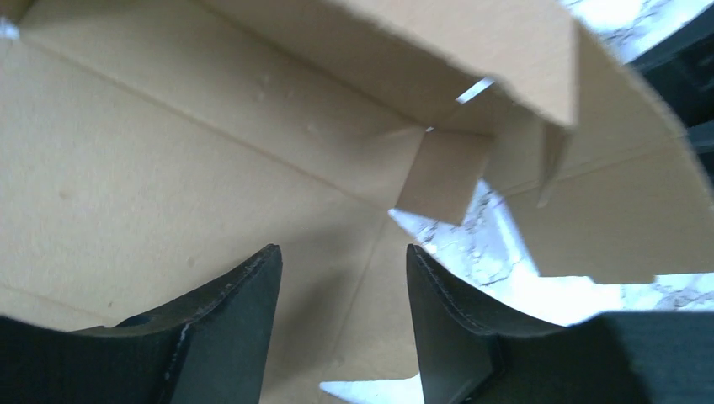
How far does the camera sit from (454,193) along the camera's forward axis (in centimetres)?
18.3

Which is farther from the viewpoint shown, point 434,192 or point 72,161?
point 434,192

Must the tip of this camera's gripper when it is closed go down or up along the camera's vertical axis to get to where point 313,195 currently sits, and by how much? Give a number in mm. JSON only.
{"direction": "up", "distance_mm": 24}

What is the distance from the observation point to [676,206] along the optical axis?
0.444 feet

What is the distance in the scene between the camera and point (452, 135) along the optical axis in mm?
190

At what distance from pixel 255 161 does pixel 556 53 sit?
0.414 feet

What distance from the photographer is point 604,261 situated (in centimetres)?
17.7

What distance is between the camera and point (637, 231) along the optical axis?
0.500 feet

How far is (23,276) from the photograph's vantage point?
0.462ft

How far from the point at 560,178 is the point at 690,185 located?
0.046 meters

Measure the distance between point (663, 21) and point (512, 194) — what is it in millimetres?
195

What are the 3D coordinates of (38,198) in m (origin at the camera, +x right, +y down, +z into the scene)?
(-0.128, -0.003, 0.144)

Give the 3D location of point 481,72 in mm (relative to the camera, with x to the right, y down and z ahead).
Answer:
(30, -34, 91)

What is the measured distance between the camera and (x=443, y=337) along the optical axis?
84 millimetres

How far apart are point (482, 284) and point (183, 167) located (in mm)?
163

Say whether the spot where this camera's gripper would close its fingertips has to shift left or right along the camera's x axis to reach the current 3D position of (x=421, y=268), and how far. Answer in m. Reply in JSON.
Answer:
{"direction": "right", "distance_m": 0.026}

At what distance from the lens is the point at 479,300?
0.089m

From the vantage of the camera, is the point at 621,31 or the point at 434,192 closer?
the point at 434,192

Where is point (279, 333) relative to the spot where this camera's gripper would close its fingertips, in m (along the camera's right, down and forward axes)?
(-0.030, 0.040, 0.019)

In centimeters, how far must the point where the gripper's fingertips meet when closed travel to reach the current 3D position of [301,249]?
3.2

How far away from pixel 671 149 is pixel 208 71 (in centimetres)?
18.6

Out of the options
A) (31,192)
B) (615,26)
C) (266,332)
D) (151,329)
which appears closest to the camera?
(151,329)

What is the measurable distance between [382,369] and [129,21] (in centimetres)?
19.9

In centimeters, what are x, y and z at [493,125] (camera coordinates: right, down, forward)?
(6.1, -3.7, 16.7)

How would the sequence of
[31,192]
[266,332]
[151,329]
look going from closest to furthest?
[151,329] < [266,332] < [31,192]

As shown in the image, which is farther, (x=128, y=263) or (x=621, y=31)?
(x=621, y=31)

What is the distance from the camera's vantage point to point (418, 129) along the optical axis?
196mm
